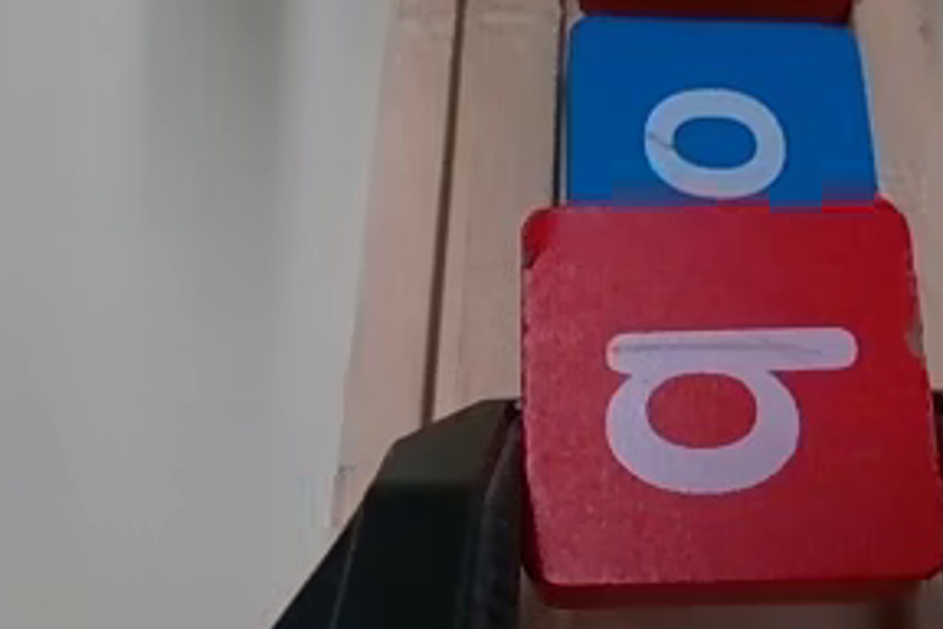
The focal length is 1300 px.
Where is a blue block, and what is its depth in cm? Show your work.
Location: (689, 113)
Opposite edges: (568, 111), (866, 111)
Span in pixels = 866 - 568 = 298 px
Real span ≈ 2.7 cm
Depth = focal length · real span / span in pixels = 1300 · 2.7 / 298 = 11.8 cm
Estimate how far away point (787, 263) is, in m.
0.096
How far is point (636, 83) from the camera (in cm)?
11.8
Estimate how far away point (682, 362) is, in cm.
9.3
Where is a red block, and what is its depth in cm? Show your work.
Location: (725, 375)
Opposite edges: (524, 407), (927, 397)
Span in pixels = √((927 - 524)² + (407 - 397)²) = 403 px
Real span ≈ 2.9 cm
Depth = focal length · real span / span in pixels = 1300 · 2.9 / 403 = 9.4 cm
